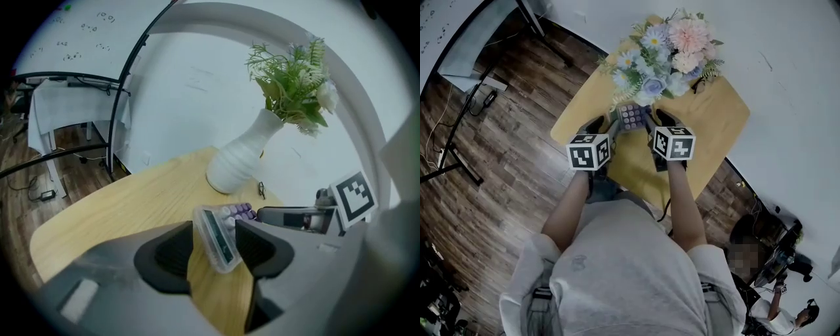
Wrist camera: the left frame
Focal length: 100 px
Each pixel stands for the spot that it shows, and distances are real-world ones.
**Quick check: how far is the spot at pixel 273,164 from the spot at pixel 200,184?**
16.2 in

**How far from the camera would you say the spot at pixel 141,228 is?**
3.6 in

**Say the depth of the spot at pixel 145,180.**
5.5 in

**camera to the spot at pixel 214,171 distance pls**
8.2 in

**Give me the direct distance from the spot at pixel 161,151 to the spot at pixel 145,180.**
20.9 in

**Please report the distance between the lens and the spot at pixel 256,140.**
6.8 in

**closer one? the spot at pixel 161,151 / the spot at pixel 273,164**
The spot at pixel 273,164

